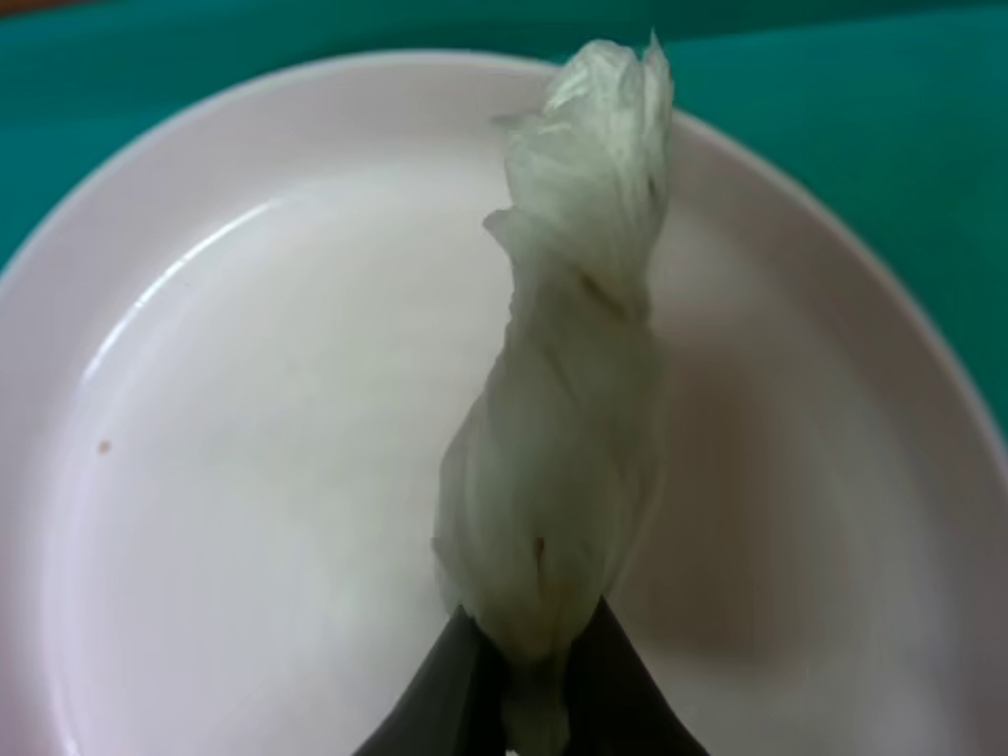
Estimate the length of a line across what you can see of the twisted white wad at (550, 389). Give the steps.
True span ≈ 3.1 cm
Endpoints: (488, 379), (664, 410)
Span in pixels = sqrt((664 - 488)^2 + (410 - 379)^2) = 179 px
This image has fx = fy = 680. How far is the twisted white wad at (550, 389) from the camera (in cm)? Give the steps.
Distance = focal length * true span / span in pixels = 680 * 3.1 / 179 = 11.8 cm
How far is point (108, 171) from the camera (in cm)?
12.1
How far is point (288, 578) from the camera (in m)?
0.129
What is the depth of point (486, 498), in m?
0.112
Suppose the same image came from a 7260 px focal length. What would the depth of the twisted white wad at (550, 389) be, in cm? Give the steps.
Distance = focal length * true span / span in pixels = 7260 * 3.1 / 179 = 125.7 cm
